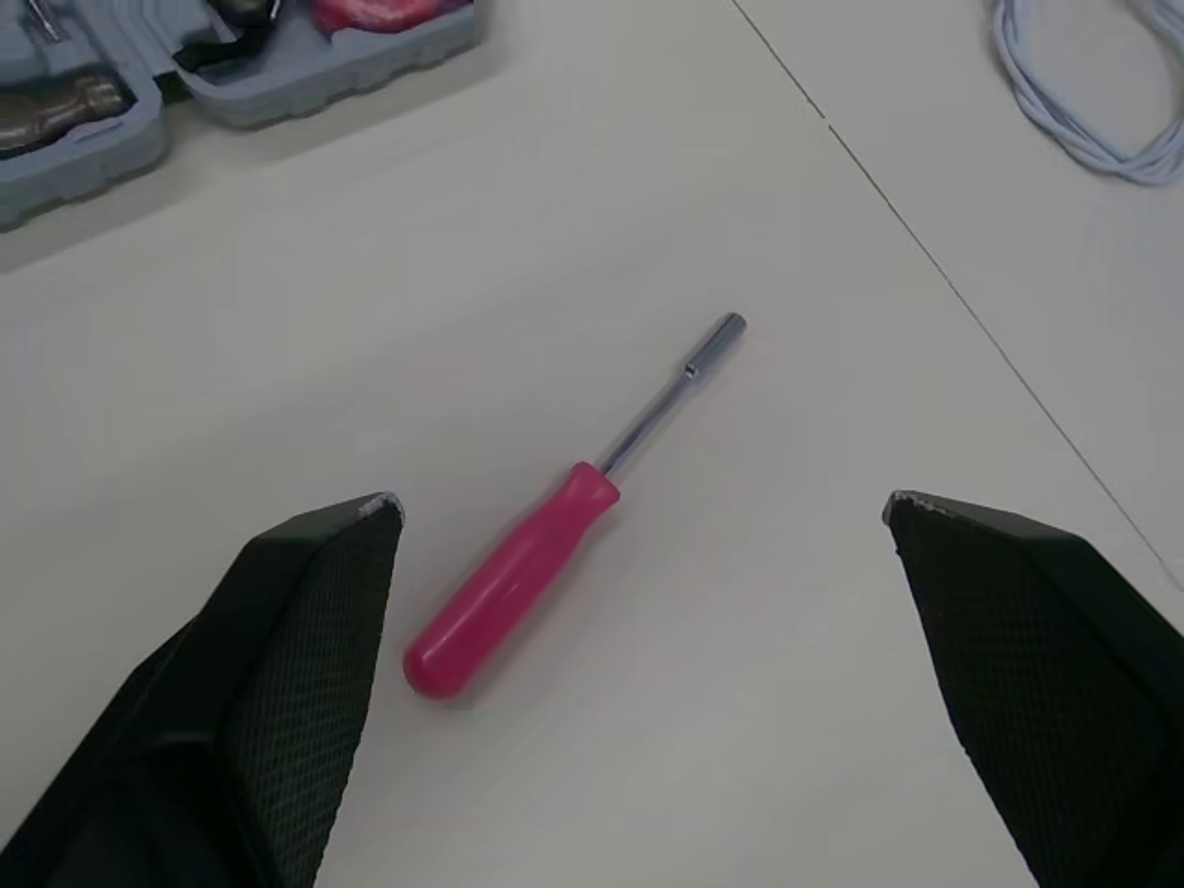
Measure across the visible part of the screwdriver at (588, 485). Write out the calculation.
Physical size ≈ 17.0 cm
Endpoints: (417, 691), (732, 313)
Apparent size = √((732 - 417)² + (691 - 313)²) = 492 px
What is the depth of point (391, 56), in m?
0.251
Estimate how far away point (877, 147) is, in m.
0.322
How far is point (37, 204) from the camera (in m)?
0.217
